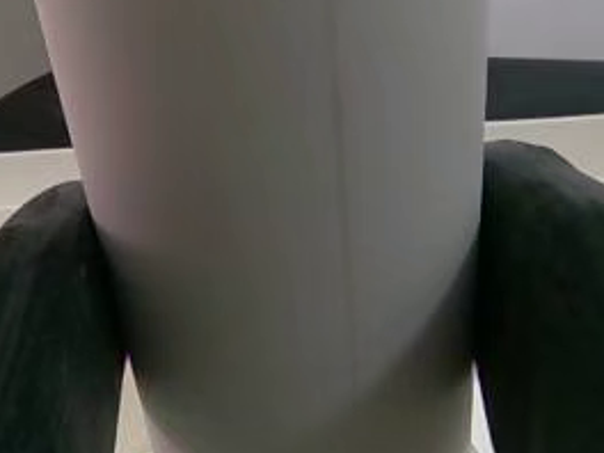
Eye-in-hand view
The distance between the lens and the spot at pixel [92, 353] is 3.0 in.
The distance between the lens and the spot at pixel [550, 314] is 2.9 in.
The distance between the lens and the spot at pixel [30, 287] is 2.9 in.
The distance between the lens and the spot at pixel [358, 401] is 3.1 in.
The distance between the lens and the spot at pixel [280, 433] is 3.2 in.
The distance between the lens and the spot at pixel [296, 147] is 2.6 in.
